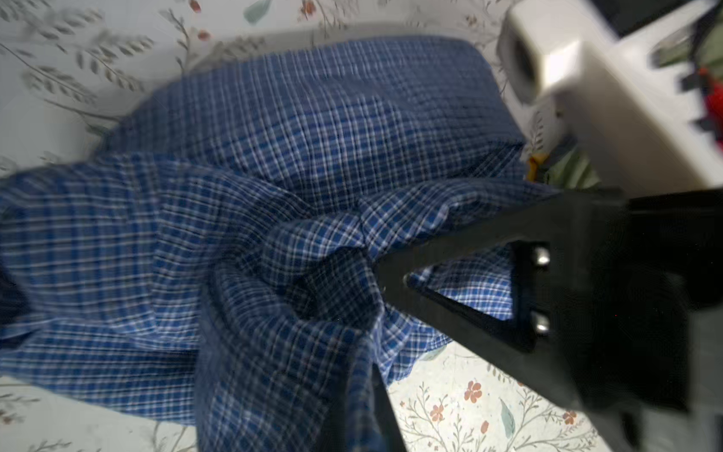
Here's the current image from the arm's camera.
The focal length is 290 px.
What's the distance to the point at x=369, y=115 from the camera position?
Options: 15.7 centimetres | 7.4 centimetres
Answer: 15.7 centimetres
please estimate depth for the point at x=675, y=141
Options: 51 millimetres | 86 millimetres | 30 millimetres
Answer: 86 millimetres
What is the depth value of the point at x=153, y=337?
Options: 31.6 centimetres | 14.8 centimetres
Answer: 14.8 centimetres
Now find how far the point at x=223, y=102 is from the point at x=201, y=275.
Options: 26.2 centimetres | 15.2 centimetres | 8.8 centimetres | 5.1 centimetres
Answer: 8.8 centimetres
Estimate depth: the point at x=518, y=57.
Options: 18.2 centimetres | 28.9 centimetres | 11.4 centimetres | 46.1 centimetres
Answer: 11.4 centimetres
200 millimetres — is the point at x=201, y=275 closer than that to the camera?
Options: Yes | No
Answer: Yes
